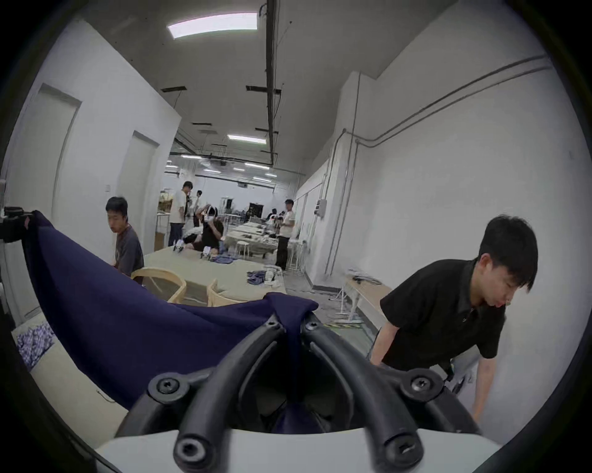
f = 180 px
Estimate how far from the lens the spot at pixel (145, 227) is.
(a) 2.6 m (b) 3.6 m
(a)
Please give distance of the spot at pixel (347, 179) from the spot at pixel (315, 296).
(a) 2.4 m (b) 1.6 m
(a)
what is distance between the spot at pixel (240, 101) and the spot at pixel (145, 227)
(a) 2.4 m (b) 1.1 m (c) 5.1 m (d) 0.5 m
(c)
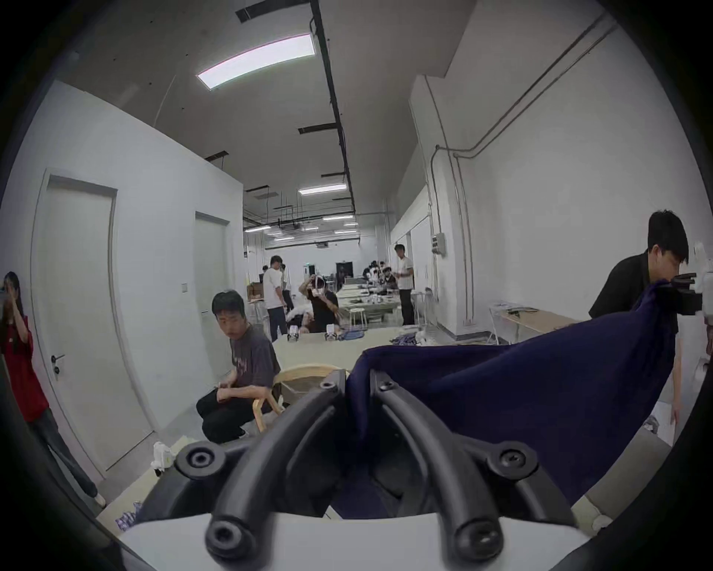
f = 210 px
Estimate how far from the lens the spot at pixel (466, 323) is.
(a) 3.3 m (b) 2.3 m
(a)
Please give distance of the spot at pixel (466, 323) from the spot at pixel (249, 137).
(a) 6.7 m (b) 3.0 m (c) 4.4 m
(a)
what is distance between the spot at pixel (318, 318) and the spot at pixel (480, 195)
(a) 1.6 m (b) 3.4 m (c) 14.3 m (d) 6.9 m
(b)
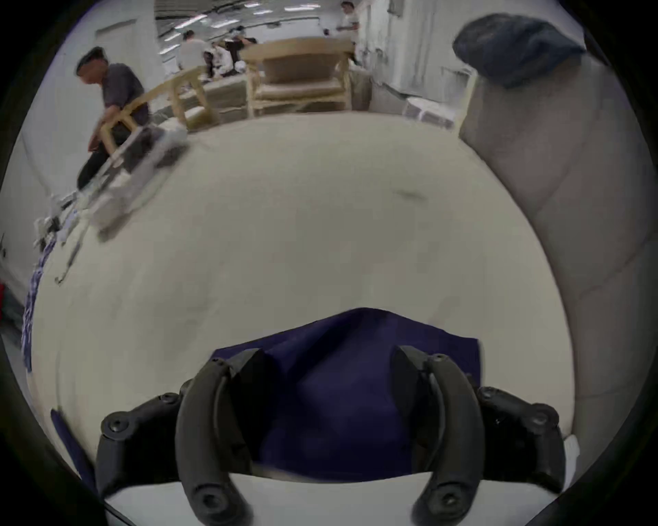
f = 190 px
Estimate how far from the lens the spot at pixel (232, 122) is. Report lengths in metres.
0.4 m
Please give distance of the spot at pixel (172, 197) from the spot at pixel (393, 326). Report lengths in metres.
0.3 m
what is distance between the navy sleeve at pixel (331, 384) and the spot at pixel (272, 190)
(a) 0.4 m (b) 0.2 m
(b)
